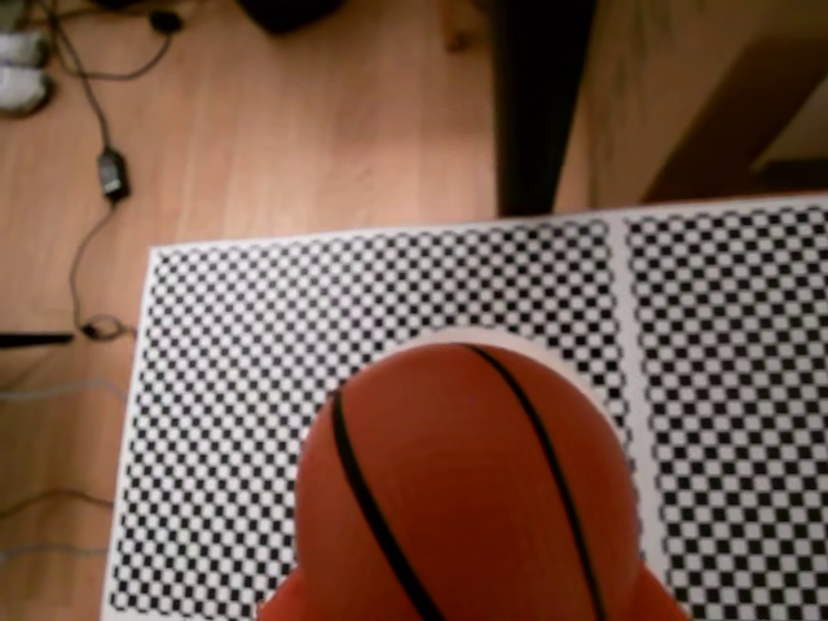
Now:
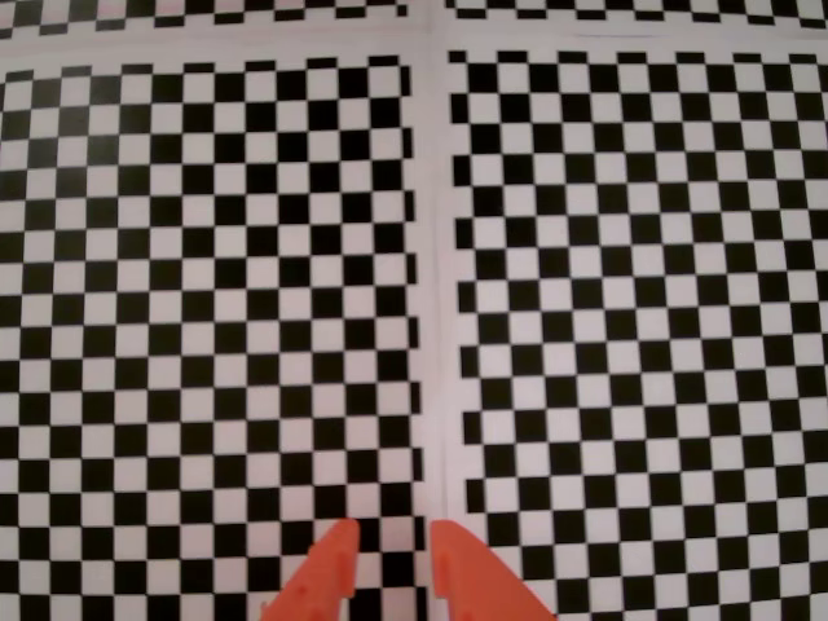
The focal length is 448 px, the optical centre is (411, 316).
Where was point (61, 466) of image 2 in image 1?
out of view
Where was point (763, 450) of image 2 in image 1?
out of view
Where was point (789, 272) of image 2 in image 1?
out of view
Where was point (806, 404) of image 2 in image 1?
out of view
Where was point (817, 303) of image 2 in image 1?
out of view
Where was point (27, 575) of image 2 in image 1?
out of view
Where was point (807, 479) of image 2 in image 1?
out of view
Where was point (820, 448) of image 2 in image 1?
out of view
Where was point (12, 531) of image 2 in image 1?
out of view
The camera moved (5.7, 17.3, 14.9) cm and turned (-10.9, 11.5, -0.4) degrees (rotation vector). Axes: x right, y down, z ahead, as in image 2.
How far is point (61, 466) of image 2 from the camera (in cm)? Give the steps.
Match in image 1: out of view, so can't triangulate
Depth by eye ≈ 8.8 cm
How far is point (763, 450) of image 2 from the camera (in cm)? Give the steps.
Match in image 1: out of view, so can't triangulate
Depth by eye ≈ 9.5 cm
